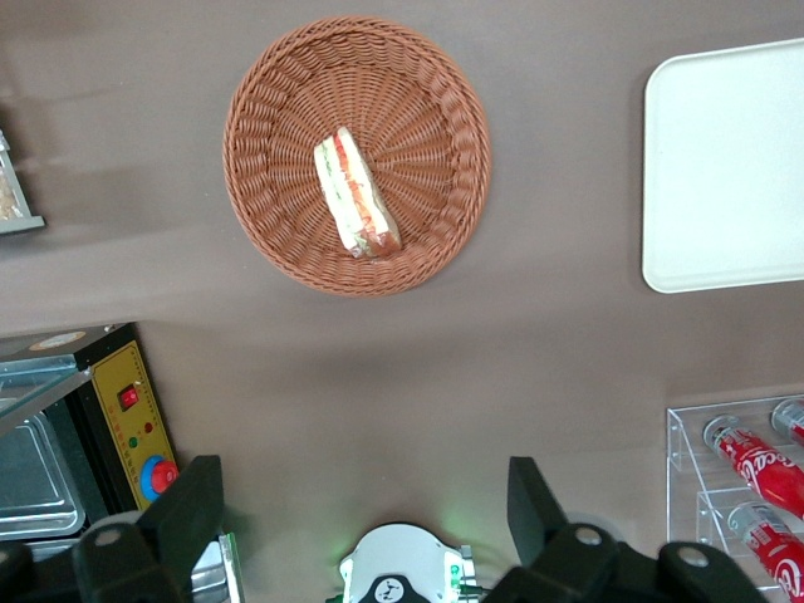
### Pushing the tray at 729,176 rightward: does that bring it nearer the image centre?
No.

### Which way should the camera pan to bring the basket at 270,89 to the middle of the frame: right or left?
Left.

